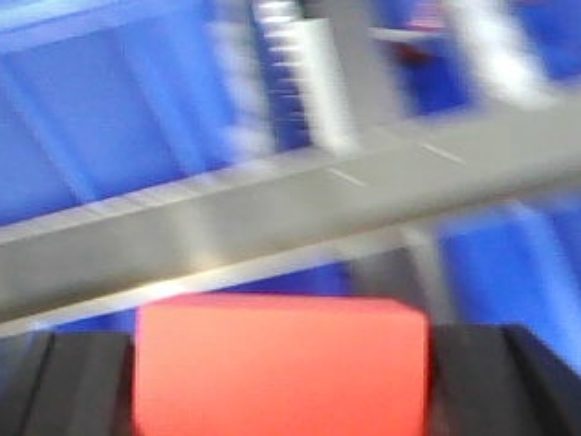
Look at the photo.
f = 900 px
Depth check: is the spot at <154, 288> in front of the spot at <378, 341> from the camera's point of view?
nope
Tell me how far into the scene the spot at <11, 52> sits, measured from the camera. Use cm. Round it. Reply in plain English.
The distance between the lens and the spot at <11, 52> is 45 cm.
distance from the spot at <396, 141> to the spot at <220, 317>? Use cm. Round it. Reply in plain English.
The spot at <396, 141> and the spot at <220, 317> are 45 cm apart.
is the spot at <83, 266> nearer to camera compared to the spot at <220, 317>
nope
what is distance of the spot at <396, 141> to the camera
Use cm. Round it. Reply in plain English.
The spot at <396, 141> lies at roughly 54 cm from the camera.
